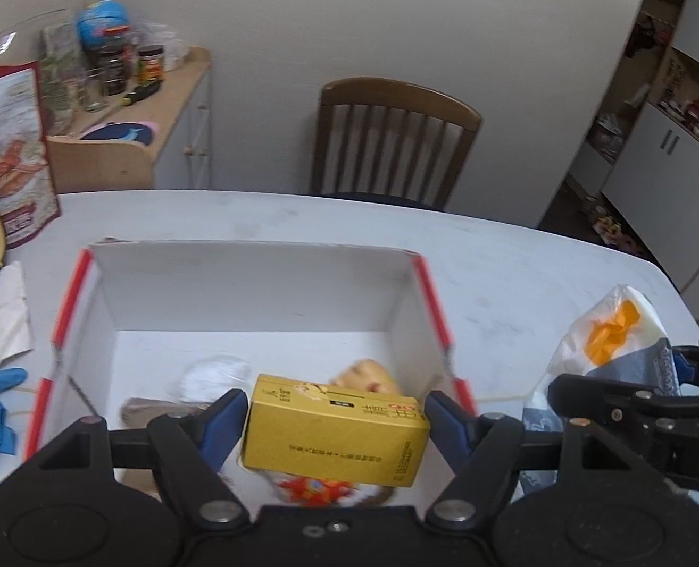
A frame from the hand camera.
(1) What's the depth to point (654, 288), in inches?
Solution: 24
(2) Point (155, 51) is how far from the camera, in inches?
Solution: 27
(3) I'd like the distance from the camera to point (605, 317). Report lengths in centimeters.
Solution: 15
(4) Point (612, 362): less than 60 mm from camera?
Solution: Nope
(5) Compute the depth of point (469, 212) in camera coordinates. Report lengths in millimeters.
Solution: 1438
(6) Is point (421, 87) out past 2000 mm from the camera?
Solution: Nope
